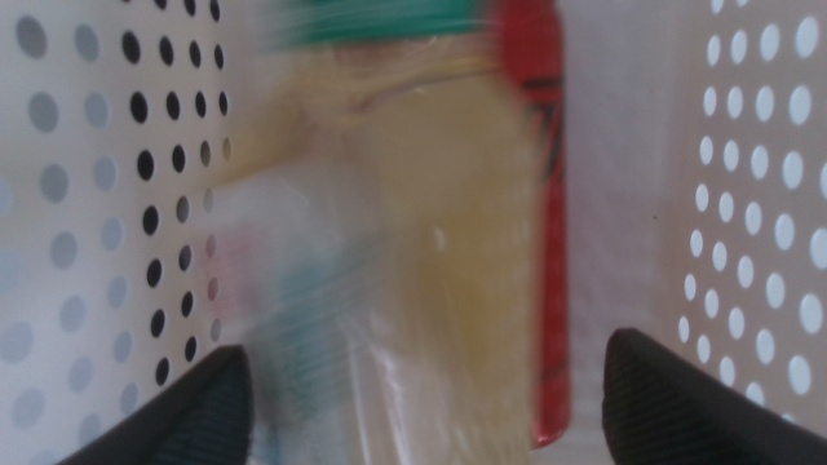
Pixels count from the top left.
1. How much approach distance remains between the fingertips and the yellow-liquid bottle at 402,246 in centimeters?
10.1 centimeters
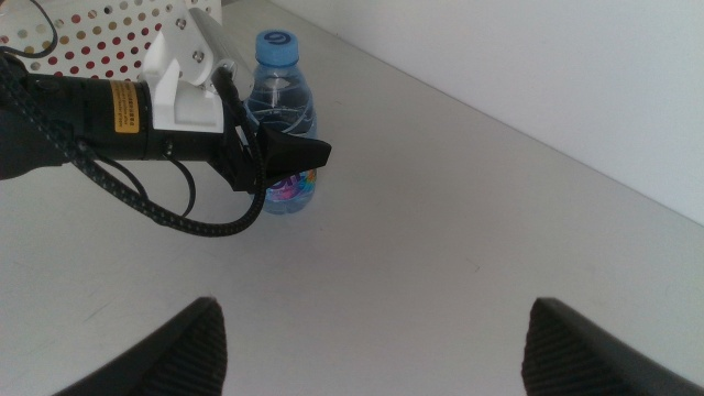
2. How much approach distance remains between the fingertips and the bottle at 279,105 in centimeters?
29.5 centimeters
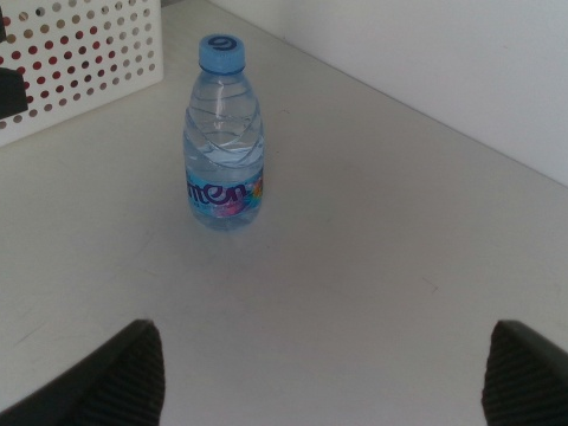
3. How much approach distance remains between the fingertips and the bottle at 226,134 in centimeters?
29.8 centimeters
